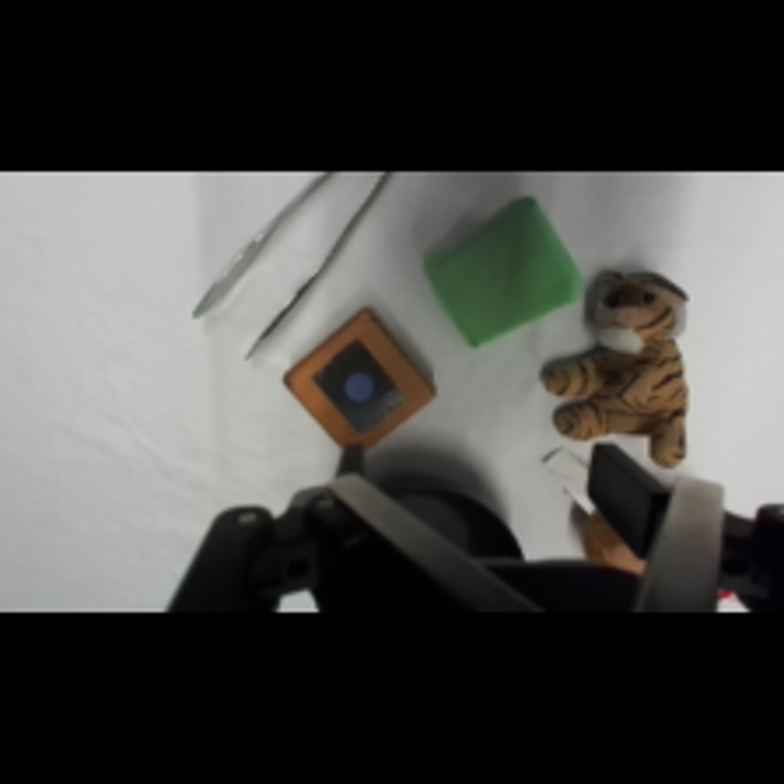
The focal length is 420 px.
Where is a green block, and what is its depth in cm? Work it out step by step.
Location: (516, 271)
Edge pixels: (448, 315), (559, 241)
Apparent span = √((559 - 448)² + (315 - 241)²) = 133 px
Real span ≈ 9.3 cm
Distance from the camera = focal length × real span / apparent span = 420 × 9.3 / 133 = 29.4 cm
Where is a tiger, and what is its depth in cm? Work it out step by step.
Location: (631, 383)
Edge pixels: (616, 274), (616, 432)
Apparent span = 432 - 274 = 158 px
Real span ≈ 12.2 cm
Distance from the camera = focal length × real span / apparent span = 420 × 12.2 / 158 = 32.4 cm
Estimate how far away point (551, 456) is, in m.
0.372
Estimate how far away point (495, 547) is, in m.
0.367
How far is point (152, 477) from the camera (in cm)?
39.3
